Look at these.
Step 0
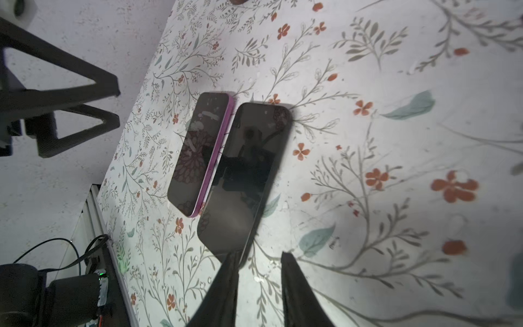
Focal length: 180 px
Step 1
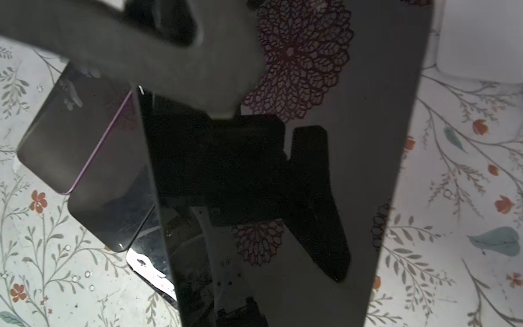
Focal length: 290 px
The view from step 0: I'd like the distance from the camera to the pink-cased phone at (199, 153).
Roughly 22.7 cm.
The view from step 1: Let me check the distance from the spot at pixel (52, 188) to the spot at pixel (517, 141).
Straight line: 37.6 cm.
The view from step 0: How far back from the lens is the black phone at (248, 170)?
Its depth is about 17.5 cm.
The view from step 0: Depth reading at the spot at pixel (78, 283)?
Estimated at 26.5 cm.
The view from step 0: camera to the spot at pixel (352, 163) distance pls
Around 13.1 cm.
